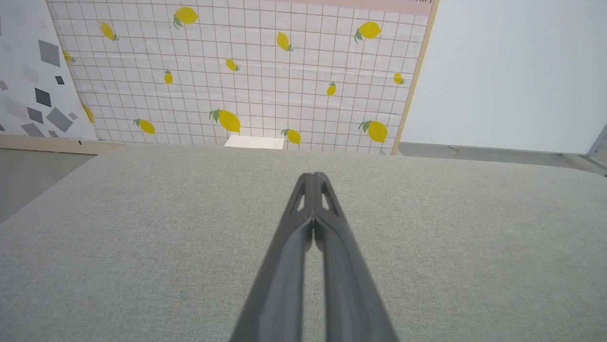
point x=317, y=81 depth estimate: 86 centimetres
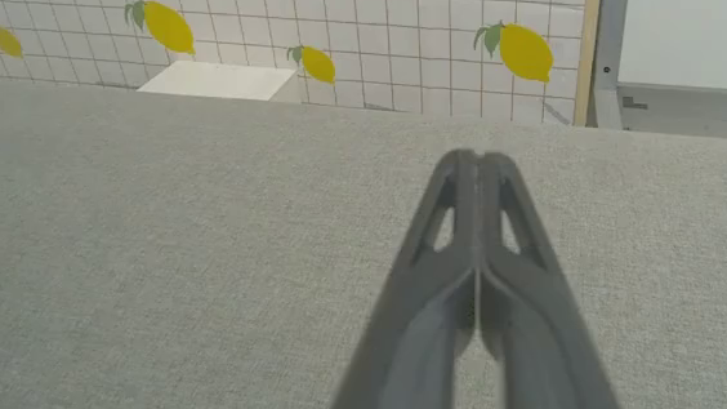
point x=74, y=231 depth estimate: 38 centimetres
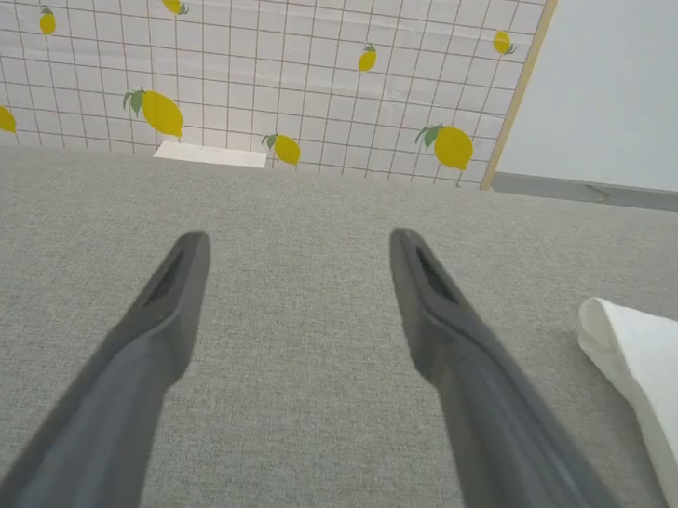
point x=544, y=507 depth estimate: 7 centimetres
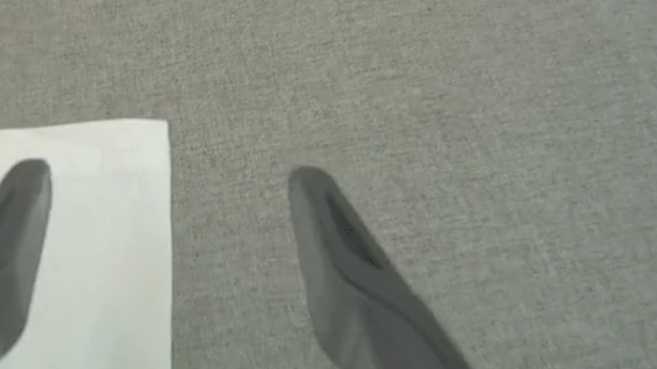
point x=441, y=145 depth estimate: 18 centimetres
